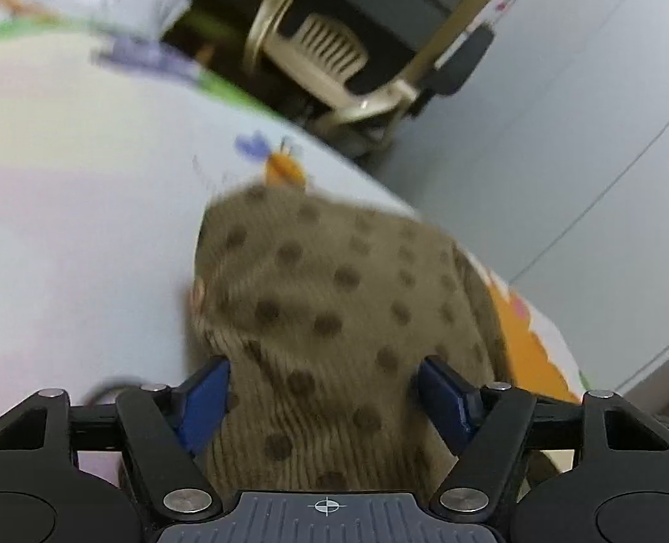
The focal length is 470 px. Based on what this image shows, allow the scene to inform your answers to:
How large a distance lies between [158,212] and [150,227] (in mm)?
13

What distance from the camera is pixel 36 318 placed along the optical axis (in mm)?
149

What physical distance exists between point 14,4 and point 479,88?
133.0cm

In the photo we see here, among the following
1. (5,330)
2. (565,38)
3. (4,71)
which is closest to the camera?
(5,330)

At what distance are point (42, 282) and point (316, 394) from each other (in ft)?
0.386

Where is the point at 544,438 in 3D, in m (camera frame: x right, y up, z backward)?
(0.044, -0.035, -0.086)

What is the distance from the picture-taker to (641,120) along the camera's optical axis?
0.876 metres

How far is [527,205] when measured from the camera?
1103mm

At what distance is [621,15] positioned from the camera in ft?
3.112

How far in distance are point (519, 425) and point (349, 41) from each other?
1.148 meters

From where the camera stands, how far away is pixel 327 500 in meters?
0.064

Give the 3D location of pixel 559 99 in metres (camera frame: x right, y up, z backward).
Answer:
(0.600, 0.451, -1.086)

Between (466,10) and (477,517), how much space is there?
1.090 m

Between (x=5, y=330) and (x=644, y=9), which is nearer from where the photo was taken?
(x=5, y=330)

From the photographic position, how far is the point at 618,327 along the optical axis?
835mm

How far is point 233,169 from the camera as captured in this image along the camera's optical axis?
30.1cm

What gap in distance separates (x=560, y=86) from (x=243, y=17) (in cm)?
94.7

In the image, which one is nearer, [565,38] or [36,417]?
[36,417]

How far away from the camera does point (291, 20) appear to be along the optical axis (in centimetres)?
107.8

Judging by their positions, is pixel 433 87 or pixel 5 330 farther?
pixel 433 87

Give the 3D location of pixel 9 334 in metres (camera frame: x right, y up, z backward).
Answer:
(-0.115, -0.024, -0.136)

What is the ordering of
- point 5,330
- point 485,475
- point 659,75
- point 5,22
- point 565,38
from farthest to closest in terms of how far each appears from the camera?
point 565,38 > point 659,75 > point 5,22 > point 5,330 > point 485,475

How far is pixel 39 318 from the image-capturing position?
14.9cm
